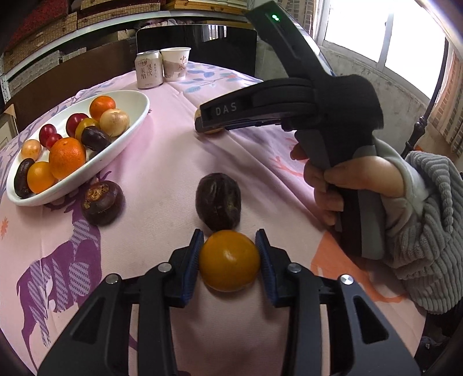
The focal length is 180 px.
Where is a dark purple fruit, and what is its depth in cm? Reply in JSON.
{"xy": [217, 192], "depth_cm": 11.7}
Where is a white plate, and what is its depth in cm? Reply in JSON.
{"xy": [134, 102], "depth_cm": 22.4}
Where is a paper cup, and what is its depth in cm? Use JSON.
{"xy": [176, 56], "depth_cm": 30.4}
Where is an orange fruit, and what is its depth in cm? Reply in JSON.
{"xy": [229, 256], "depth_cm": 9.5}
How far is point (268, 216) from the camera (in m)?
0.143
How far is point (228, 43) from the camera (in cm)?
98.4
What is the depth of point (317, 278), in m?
0.066
